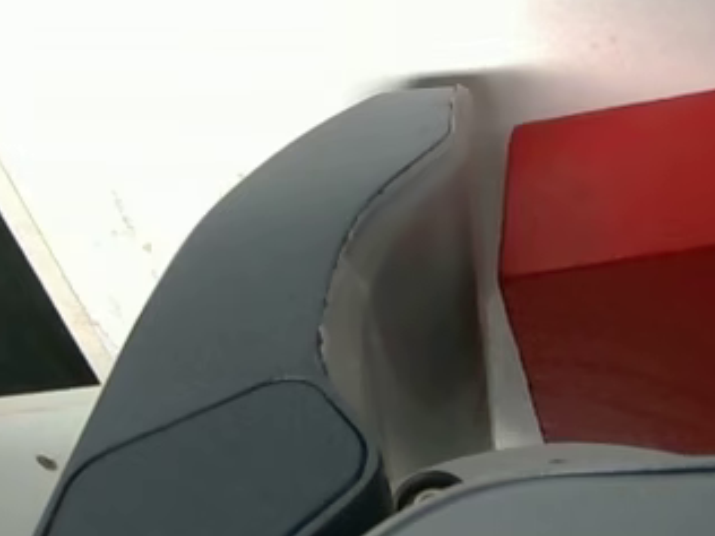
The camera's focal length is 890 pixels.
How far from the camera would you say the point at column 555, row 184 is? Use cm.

~12.5 cm

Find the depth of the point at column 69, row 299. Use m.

~0.184 m

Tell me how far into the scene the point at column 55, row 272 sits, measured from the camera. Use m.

~0.181 m

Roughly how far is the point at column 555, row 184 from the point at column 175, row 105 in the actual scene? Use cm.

~6.7 cm

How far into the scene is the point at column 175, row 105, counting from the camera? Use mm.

~152 mm

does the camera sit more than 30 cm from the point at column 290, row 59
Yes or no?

No

